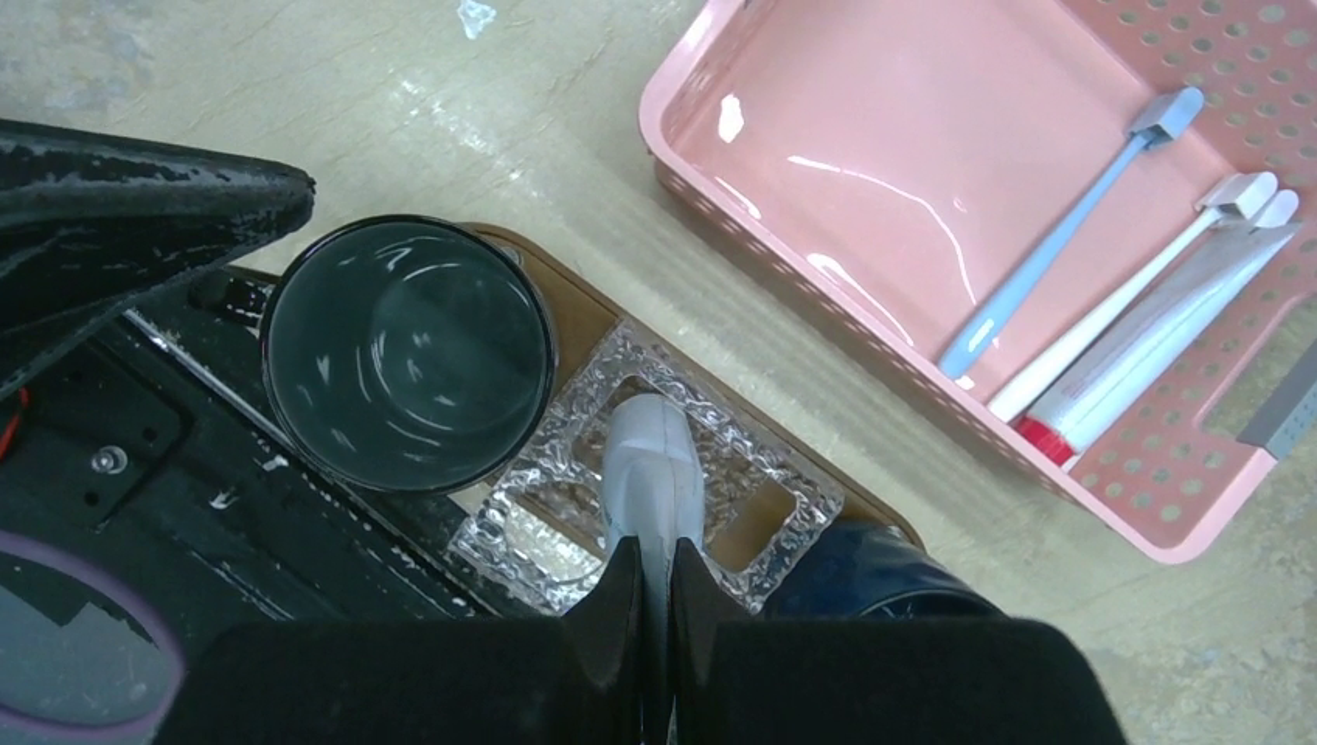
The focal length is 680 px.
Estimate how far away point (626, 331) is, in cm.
22.6
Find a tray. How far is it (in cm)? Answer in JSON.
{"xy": [580, 315], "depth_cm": 30.3}
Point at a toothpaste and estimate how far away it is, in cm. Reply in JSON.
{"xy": [1160, 340], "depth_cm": 31.7}
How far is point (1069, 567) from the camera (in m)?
0.368
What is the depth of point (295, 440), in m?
0.208
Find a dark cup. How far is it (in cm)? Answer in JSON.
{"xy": [407, 354], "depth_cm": 28.7}
